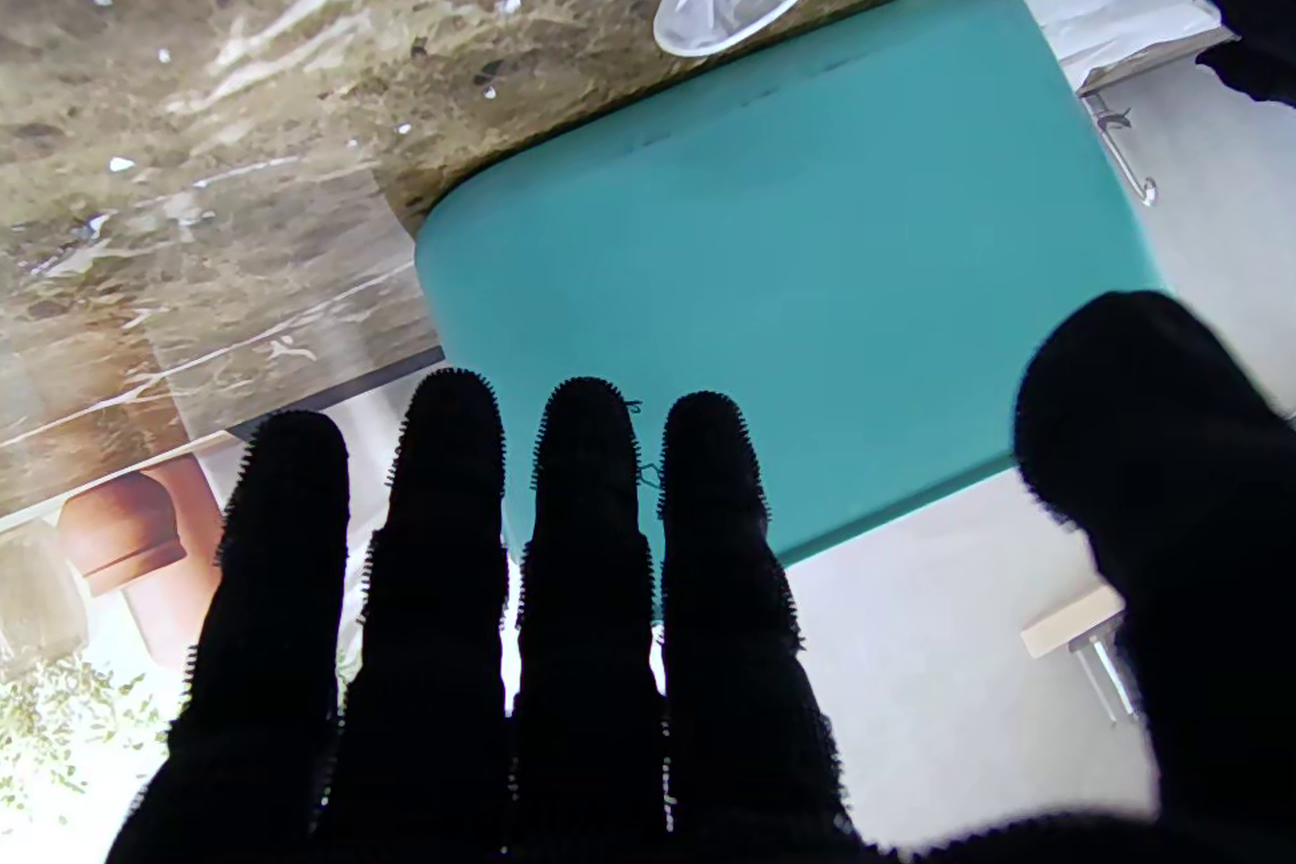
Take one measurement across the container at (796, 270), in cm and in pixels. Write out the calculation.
Real size ≈ 14.5 cm
Edges: (692, 78), (882, 520)
Size in the image = √((882 − 692)² + (520 − 78)²) = 481 px
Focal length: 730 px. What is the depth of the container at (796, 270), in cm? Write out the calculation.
Distance = focal length × real size / size in the image = 730 × 14.5 / 481 = 22.0 cm
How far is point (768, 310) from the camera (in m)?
0.218
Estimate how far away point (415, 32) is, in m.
0.148
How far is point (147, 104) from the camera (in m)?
0.135
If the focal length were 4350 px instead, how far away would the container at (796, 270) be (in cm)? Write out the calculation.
Distance = focal length × real size / size in the image = 4350 × 14.5 / 481 = 131.1 cm
